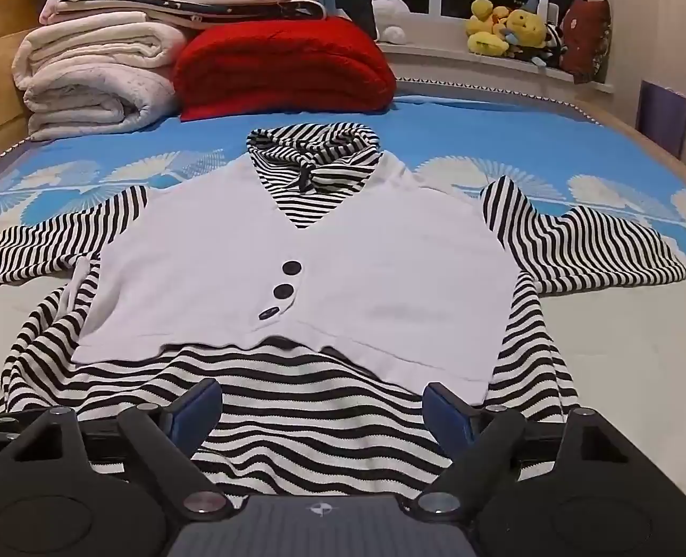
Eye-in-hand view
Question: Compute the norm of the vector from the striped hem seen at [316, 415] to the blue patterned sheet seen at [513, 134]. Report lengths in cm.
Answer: Approx. 89.4 centimeters

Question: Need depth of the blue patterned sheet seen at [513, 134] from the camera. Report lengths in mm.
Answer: Approx. 893 millimeters

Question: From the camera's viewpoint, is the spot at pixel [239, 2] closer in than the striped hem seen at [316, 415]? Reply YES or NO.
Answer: NO

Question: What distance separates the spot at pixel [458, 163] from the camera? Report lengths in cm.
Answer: Approx. 70.7 centimeters

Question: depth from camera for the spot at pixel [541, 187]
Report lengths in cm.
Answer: Approx. 64.4 centimeters

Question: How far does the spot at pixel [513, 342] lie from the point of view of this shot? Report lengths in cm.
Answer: Approx. 32.7 centimeters

